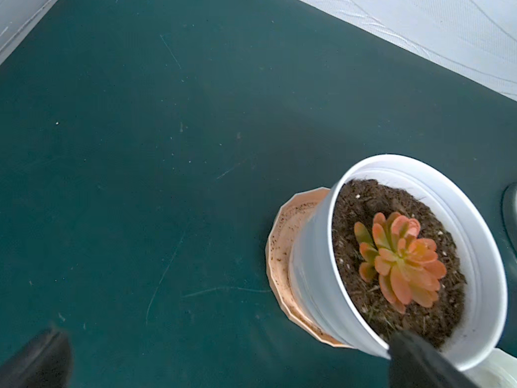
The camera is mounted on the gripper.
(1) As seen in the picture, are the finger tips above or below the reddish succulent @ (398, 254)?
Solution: Below
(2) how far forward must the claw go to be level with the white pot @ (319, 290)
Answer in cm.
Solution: About 9.6cm
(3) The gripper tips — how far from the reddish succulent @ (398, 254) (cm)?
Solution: About 16.3cm
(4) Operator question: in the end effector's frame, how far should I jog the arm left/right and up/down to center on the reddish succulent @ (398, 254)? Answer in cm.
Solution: Right: 10.9cm, down: 5.9cm
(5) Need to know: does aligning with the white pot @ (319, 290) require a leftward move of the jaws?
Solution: No
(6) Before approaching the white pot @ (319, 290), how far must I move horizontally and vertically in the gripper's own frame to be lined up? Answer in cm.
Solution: Right: 5.8cm, down: 7.8cm
